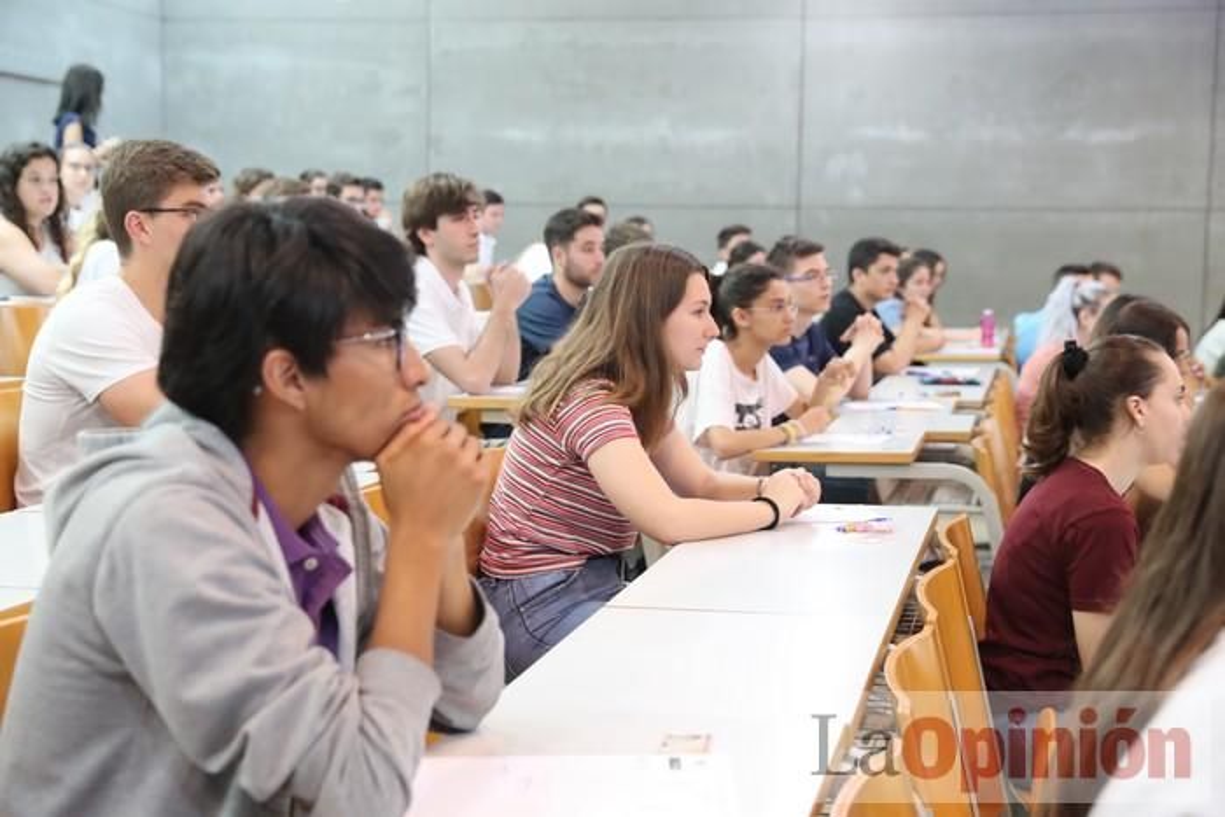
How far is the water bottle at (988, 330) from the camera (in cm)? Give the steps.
Edges: (987, 308), (987, 348)
Actual span ≈ 23.4 cm
Span in the image = 348 - 308 = 40 px
Focal length ≈ 1490 px
Distance from the camera = focal length * actual span / span in the image = 1490 * 23.4 / 40 = 871.6 cm
